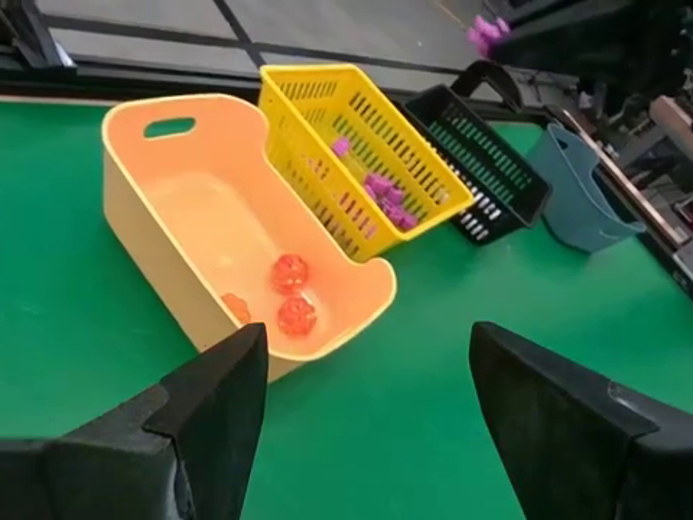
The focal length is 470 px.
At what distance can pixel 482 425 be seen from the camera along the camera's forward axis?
30.8 cm

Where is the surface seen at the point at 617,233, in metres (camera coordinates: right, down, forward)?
(0.299, -0.029, 0.527)

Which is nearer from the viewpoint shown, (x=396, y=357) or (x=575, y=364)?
(x=575, y=364)

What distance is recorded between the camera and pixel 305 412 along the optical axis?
244mm

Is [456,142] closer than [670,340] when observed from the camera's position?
Yes

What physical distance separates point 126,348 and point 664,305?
0.639 m

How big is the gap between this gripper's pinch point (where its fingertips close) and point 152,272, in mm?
153

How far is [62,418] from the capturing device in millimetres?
183

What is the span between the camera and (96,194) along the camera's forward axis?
0.818 feet

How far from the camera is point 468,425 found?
30.1 centimetres

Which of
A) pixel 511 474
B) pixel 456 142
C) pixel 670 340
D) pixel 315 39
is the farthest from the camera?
pixel 315 39

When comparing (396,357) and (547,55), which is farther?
(396,357)

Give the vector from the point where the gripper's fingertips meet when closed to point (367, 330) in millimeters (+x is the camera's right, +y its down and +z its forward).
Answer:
(8, 25, 194)

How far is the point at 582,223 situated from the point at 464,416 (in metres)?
0.318

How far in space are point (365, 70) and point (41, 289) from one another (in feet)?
8.216

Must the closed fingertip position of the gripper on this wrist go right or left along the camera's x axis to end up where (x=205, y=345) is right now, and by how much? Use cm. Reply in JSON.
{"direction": "left", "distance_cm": 7.2}

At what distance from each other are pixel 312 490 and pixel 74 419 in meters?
0.111

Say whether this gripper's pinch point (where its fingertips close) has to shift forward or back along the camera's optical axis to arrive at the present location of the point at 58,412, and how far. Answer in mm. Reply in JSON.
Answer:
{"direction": "forward", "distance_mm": 73}

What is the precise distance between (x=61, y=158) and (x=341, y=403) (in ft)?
0.676

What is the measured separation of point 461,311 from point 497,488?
0.131 m

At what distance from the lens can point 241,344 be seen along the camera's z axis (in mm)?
90

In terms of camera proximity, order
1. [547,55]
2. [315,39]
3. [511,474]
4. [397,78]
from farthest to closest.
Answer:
[397,78] > [315,39] > [547,55] > [511,474]

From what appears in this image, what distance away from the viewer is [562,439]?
0.237 ft

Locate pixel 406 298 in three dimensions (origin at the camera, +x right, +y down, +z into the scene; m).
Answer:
(0.043, 0.028, 0.343)

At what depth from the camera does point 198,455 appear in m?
0.063

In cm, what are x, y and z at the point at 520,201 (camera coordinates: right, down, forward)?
(17.5, -5.9, 47.9)

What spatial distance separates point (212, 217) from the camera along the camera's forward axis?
28.0 centimetres
